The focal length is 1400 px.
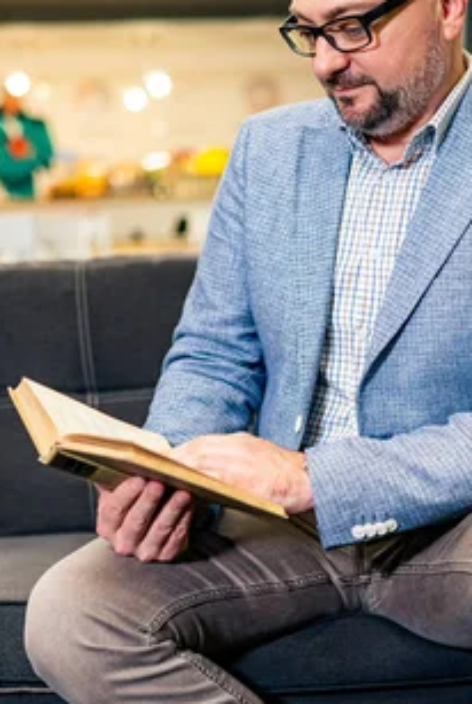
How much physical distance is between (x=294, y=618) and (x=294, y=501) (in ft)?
0.60

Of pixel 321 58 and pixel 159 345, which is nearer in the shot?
pixel 321 58

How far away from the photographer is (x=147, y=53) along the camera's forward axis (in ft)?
43.2

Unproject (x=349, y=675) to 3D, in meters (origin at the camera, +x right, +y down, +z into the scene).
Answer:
(0.13, 0.37, 1.60)

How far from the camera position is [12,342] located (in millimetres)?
2187

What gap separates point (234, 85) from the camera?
13.3 meters

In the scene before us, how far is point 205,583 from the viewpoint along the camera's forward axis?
1.52 meters

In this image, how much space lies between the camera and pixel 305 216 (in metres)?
1.69

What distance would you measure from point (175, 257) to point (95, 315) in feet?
0.51

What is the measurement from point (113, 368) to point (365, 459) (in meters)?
0.81

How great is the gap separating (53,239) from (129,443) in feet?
12.7

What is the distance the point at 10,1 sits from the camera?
11736mm

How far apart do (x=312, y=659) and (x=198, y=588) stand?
0.18 m

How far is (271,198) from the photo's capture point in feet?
5.67

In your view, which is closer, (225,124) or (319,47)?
(319,47)

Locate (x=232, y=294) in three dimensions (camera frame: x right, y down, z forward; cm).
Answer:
(0, -7, 176)

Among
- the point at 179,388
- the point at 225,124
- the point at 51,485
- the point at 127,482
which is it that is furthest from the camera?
the point at 225,124

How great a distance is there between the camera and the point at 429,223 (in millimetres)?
1592

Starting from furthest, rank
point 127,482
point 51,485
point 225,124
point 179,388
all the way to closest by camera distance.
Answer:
point 225,124 > point 51,485 > point 179,388 > point 127,482

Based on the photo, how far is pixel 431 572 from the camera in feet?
4.86

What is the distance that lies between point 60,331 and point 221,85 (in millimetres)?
11363

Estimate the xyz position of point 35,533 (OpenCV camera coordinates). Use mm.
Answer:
(-305, 276, 2137)

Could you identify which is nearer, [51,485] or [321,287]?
[321,287]
